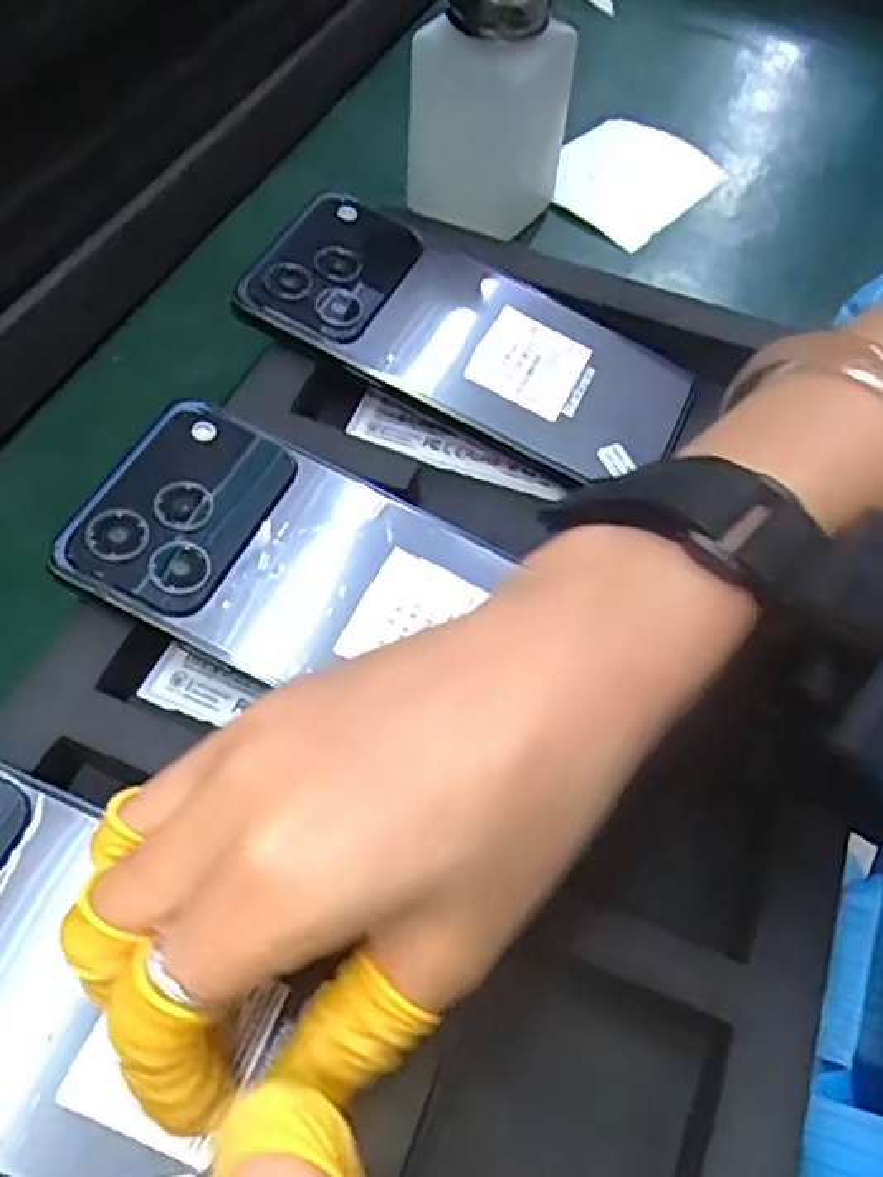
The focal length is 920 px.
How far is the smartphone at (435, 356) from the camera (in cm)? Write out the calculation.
Opposite edges: (274, 245), (673, 444)
Physical span parallel to the image plane ≈ 16.1 cm
Apparent span = √((673 − 274)² + (444 − 245)²) = 446 px
Depth = focal length × physical span / apparent span = 920 × 16.1 / 446 = 33.2 cm
